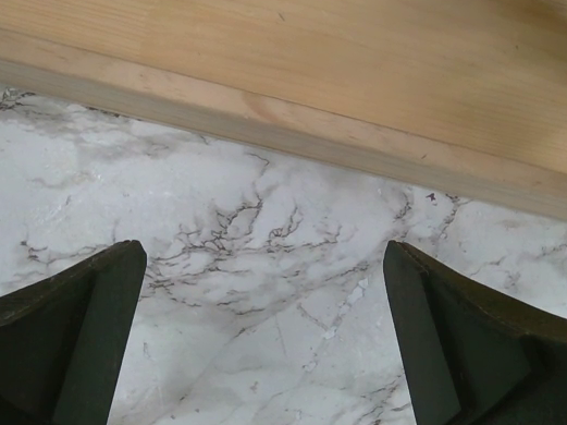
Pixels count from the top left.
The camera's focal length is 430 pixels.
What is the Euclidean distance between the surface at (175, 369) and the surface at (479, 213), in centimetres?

23.1 centimetres

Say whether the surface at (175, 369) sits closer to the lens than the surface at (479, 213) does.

yes

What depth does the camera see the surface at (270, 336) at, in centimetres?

27.4 centimetres

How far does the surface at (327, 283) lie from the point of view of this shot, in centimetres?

28.3 centimetres

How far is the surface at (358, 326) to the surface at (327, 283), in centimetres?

3.5 centimetres

